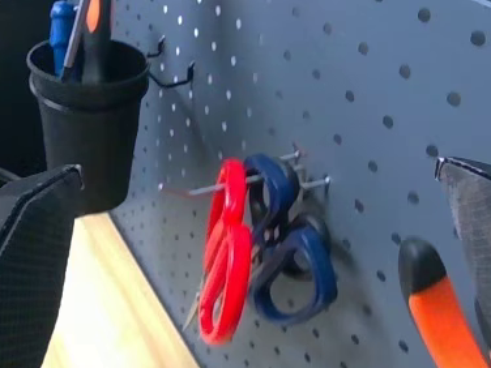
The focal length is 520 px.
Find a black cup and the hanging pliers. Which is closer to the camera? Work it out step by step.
Black cup: pixel (86, 129), depth ≈ 35.1 cm
Hanging pliers: pixel (462, 351), depth ≈ 17.9 cm
Comparison: 17.9 < 35.1
Closer: hanging pliers
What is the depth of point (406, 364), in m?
0.24
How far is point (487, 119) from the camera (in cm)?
18.0
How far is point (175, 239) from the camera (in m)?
0.46
